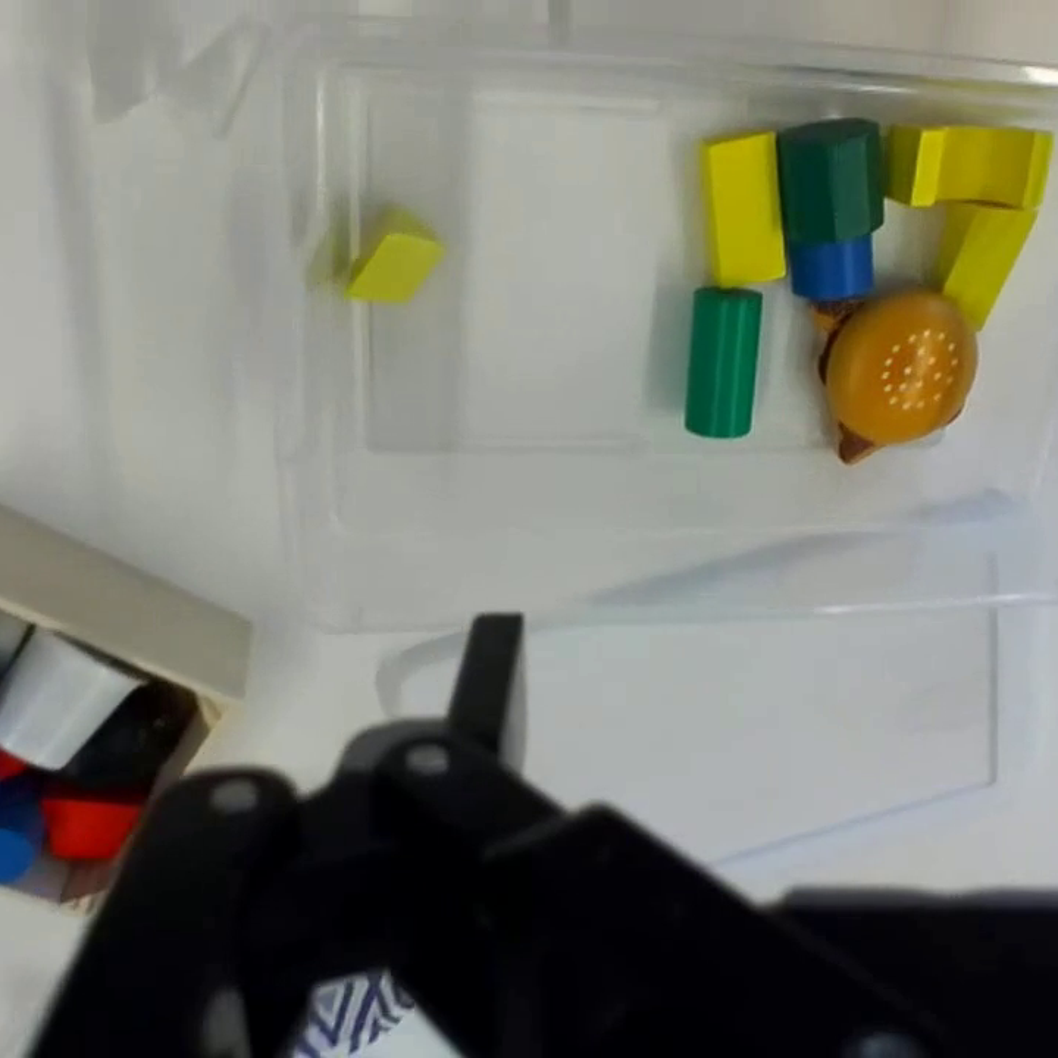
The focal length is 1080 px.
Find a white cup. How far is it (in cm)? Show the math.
Pixel: (63, 688)
Edge pixels: (27, 762), (89, 650)
Size in the image = √((89 - 27)² + (762 - 650)²) = 128 px
Physical size ≈ 4.8 cm
Distance from the camera = focal length · physical size / size in the image = 1080 · 4.8 / 128 = 40.5 cm
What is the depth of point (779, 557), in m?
0.541
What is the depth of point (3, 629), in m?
0.423
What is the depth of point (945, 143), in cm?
45.2
